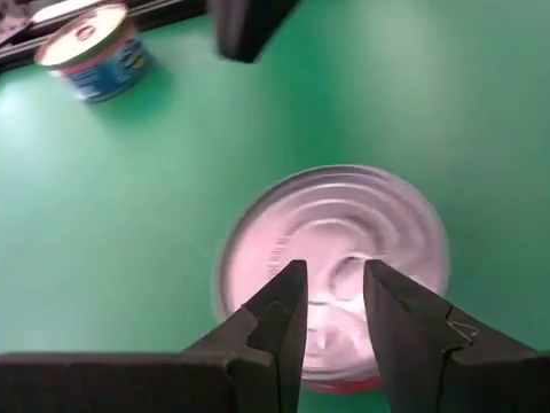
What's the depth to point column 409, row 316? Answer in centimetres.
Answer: 6.9
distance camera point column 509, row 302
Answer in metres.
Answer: 0.131
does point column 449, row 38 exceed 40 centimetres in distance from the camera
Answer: No.
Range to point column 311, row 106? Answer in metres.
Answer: 0.236
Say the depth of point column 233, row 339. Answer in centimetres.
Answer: 6.1
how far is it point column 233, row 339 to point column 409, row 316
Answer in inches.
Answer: 1.3
